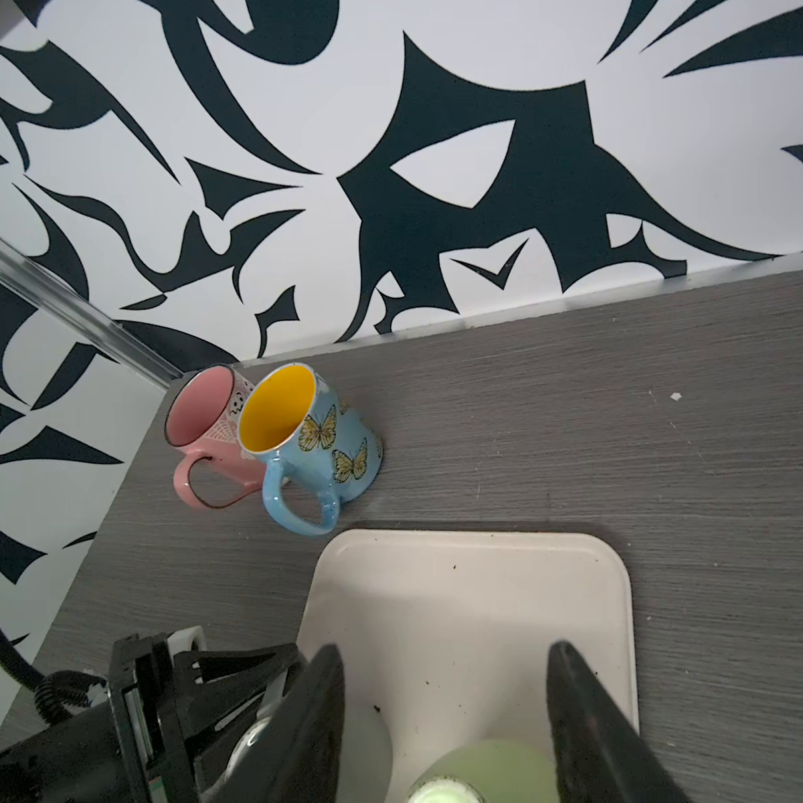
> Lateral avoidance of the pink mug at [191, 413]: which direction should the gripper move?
right
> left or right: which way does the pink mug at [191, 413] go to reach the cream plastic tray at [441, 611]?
right
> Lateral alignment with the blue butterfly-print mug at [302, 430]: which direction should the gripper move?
left
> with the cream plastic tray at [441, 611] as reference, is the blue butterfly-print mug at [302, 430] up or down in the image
up
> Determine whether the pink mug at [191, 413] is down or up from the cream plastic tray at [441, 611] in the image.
up
